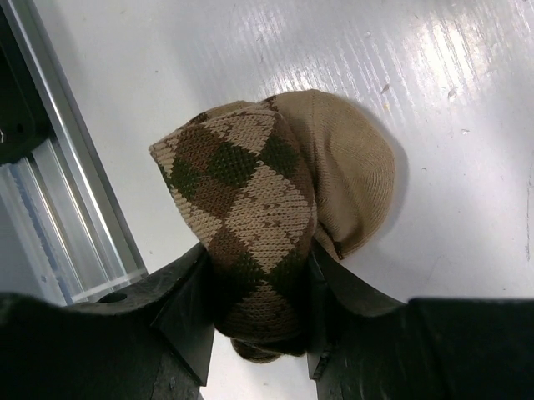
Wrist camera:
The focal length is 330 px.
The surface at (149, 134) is 0 mm above the work surface.
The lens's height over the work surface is 144 mm.
